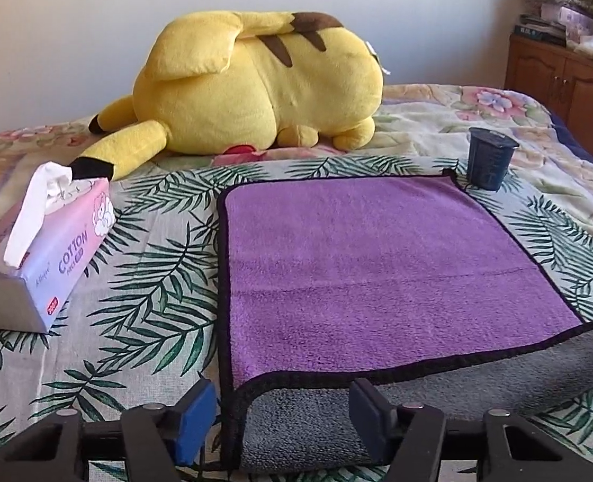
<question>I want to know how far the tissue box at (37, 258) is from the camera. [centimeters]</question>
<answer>23.1 cm</answer>
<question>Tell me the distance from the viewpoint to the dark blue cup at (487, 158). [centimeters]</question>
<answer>43.3 cm</answer>
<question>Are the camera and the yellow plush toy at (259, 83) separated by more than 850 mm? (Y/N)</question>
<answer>N</answer>
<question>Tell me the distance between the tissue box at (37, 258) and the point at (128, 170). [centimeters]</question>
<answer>25.7 cm</answer>
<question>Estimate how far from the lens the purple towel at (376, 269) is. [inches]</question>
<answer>11.9 in</answer>
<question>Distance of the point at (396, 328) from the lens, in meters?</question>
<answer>0.250 m</answer>
